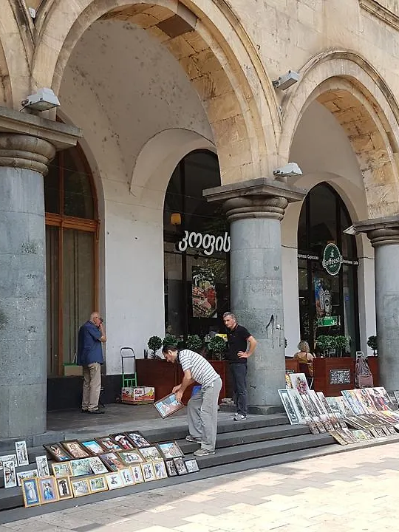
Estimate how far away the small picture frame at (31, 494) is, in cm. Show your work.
Edges: (28, 478), (32, 506)
Actual span ≈ 24.2 cm
Span in the image = √((32 − 28)² + (506 − 478)²) = 28 px
Focal length ≈ 720 px
Distance from the camera = focal length × actual span / span in the image = 720 × 24.2 / 28 = 622.3 cm
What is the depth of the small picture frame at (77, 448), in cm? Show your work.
Edges: (60, 443), (89, 456)
Actual span ≈ 30.1 cm
Span in the image = √((89 − 60)² + (456 − 443)²) = 32 px
Distance from the camera = focal length × actual span / span in the image = 720 × 30.1 / 32 = 677.2 cm
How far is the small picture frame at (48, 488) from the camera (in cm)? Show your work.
Edges: (45, 477), (49, 502)
Actual span ≈ 22.6 cm
Span in the image = √((49 − 45)² + (502 − 477)²) = 25 px
Distance from the camera = focal length × actual span / span in the image = 720 × 22.6 / 25 = 650.9 cm
